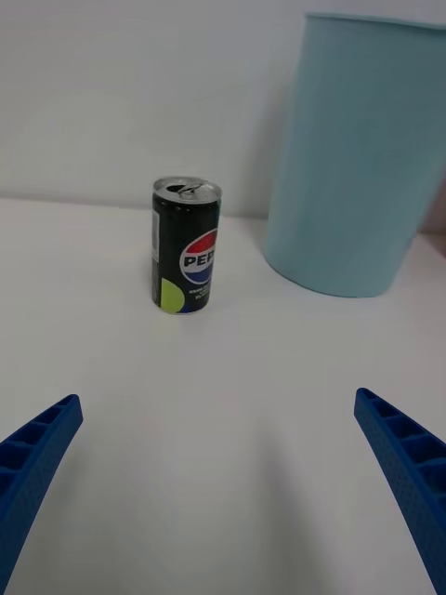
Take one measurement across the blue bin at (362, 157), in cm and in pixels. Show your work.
Real size: about 22.0 cm
Edges: (336, 295), (390, 20)
Size in the image = sqrt((390 - 336)^2 + (295 - 20)^2) = 280 px
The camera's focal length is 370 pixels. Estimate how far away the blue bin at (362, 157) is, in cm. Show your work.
Distance = focal length * real size / size in the image = 370 * 22.0 / 280 = 29.1 cm
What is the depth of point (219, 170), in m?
0.46
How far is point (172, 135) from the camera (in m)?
0.44
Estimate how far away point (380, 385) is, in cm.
27.3
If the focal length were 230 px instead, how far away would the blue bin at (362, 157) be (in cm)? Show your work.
Distance = focal length * real size / size in the image = 230 * 22.0 / 280 = 18.1 cm
